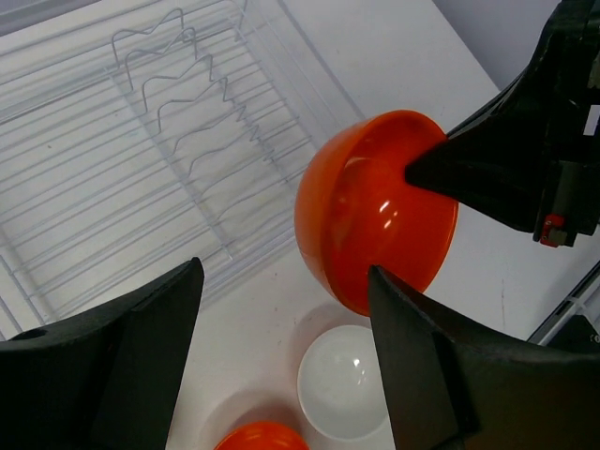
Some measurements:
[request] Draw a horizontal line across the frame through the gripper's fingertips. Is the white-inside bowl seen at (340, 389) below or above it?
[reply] Below.
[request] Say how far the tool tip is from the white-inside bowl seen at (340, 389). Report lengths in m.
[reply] 0.342 m.
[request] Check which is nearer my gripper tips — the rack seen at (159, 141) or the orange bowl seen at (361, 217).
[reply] The orange bowl.
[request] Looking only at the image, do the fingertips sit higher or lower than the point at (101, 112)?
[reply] Lower.
